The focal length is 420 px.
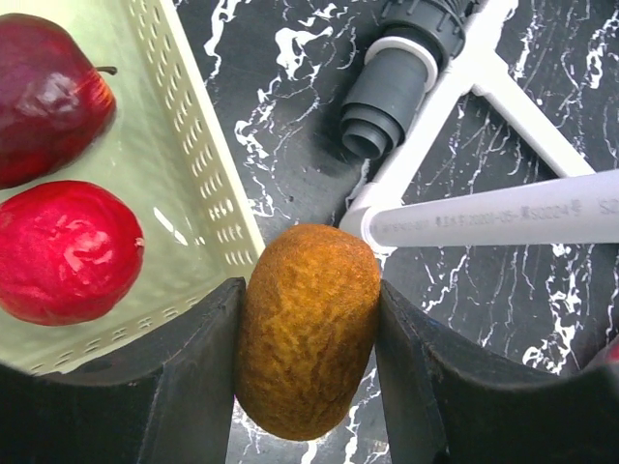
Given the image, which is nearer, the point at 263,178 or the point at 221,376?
the point at 221,376

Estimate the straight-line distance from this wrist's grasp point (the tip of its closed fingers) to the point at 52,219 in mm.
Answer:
127

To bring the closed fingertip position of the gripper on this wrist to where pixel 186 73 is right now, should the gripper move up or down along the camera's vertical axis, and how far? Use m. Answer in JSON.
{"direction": "up", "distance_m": 0.097}

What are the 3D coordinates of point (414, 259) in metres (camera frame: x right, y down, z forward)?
(0.087, 0.023, 0.344)

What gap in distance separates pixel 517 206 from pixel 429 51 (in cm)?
18.1

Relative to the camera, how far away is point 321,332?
0.115m

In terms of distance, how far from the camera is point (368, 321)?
0.406ft

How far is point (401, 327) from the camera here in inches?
3.79

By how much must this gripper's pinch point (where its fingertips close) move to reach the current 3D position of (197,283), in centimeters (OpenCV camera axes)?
(-7.3, 1.5, 12.9)

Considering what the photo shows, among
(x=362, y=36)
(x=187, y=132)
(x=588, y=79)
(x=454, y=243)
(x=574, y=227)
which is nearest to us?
(x=574, y=227)

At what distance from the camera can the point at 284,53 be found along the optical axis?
31.4cm

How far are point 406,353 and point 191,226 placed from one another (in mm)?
216

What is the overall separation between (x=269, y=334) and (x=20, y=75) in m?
0.170

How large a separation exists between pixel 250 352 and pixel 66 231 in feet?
0.411

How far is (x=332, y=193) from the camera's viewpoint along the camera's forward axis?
321mm

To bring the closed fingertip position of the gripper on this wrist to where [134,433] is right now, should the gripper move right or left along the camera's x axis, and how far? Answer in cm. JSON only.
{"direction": "left", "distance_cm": 2.3}

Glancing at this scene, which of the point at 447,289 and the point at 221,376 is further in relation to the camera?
the point at 447,289

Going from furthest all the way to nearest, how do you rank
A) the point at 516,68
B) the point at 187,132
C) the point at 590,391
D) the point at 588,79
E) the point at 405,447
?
the point at 588,79 → the point at 516,68 → the point at 187,132 → the point at 405,447 → the point at 590,391

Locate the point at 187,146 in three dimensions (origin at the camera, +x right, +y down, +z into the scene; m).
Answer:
(-0.074, -0.052, 0.255)

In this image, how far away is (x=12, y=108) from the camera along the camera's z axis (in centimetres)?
18.7

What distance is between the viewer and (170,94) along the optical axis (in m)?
0.247

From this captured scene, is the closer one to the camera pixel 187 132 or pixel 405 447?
pixel 405 447

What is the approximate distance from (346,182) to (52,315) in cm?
21.3

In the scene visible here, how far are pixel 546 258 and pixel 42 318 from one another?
0.411m

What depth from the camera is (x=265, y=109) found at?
1.004 ft

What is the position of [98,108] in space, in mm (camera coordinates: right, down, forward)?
(-106, -62, 211)

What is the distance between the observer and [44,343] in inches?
9.61
